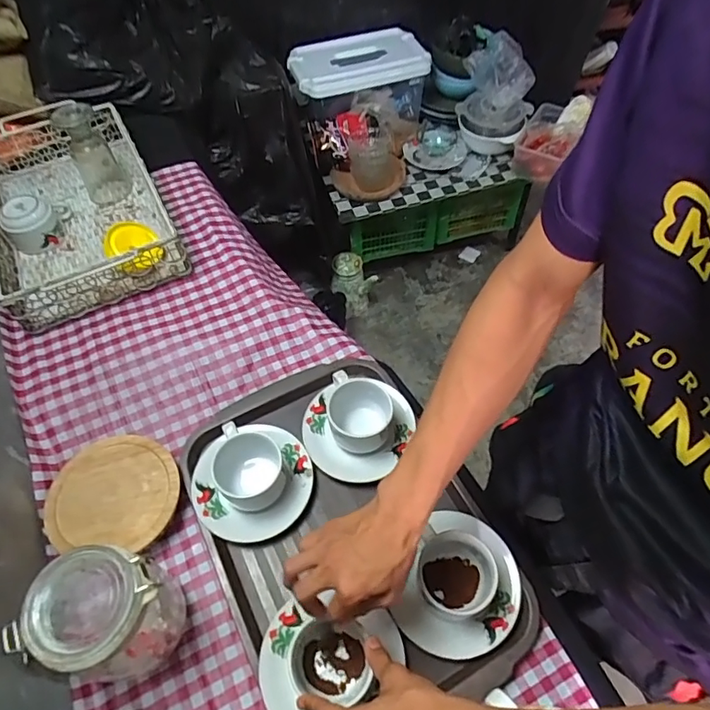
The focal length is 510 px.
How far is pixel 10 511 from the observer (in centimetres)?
54.8

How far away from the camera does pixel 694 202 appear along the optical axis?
0.28 meters

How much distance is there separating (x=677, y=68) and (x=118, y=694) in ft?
2.28

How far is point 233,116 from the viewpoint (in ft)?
3.51

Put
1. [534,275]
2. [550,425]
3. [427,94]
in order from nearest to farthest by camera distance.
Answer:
1. [534,275]
2. [550,425]
3. [427,94]

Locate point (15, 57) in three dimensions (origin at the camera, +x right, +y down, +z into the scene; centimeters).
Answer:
(-59.6, -52.1, 88.6)

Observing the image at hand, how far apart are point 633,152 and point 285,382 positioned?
1.705 feet

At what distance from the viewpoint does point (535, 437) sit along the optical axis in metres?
0.54

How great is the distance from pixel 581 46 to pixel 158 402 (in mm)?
1687

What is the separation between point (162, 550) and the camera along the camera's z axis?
598 mm

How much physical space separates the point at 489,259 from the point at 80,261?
4.398ft

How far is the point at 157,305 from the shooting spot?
0.76 metres

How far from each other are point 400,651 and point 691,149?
1.678 feet

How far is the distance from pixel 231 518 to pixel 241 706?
189mm

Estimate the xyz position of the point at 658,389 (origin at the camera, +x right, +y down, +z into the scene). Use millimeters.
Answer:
(204, 24, 341)

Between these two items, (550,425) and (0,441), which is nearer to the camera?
(550,425)

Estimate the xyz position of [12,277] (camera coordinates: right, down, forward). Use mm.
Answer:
(-505, -114, 744)

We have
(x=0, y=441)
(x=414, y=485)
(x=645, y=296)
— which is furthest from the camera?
(x=0, y=441)

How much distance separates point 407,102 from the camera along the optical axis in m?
1.49

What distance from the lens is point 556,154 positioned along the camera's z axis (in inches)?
53.48

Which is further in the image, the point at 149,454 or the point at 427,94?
the point at 427,94

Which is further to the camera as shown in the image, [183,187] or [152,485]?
[183,187]

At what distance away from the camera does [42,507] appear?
60.3cm
